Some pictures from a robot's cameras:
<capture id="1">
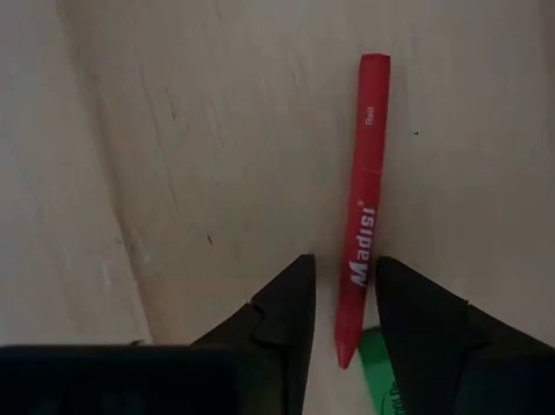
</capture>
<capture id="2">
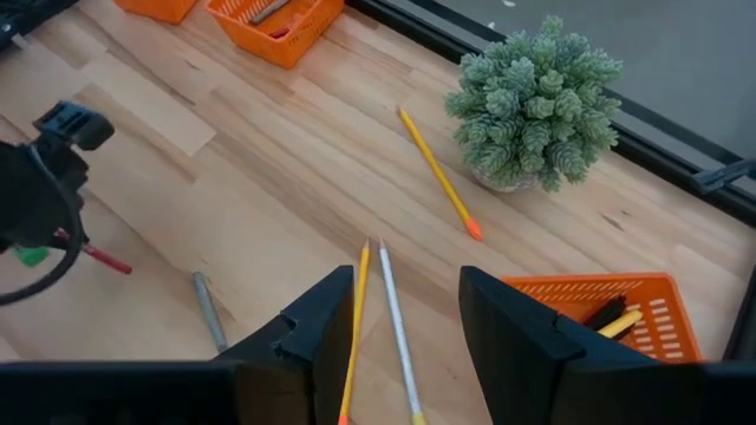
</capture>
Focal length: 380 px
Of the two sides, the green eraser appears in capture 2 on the left.
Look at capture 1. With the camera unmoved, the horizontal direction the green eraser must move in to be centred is left.
